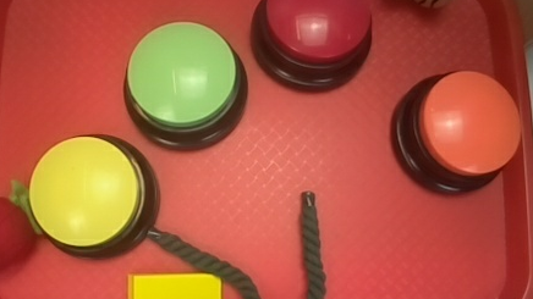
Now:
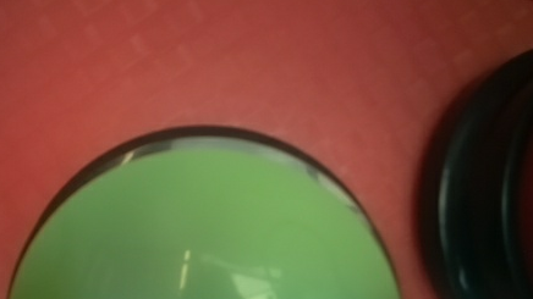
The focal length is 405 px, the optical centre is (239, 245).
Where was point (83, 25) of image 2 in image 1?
[130, 15]
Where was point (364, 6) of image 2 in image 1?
out of view
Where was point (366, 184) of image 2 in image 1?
[233, 43]
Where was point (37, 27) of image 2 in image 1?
[116, 19]
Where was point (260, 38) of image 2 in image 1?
[188, 7]
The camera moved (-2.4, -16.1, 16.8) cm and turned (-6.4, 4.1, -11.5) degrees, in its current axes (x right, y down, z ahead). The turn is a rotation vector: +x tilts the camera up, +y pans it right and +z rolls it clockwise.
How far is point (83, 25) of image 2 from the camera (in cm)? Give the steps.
In image 1: (130, 15)
Lens distortion: too large to triangulate
Depth by eye ≈ 9.2 cm
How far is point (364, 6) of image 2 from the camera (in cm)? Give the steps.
In image 1: out of view, so can't triangulate
Depth by eye ≈ 9.8 cm
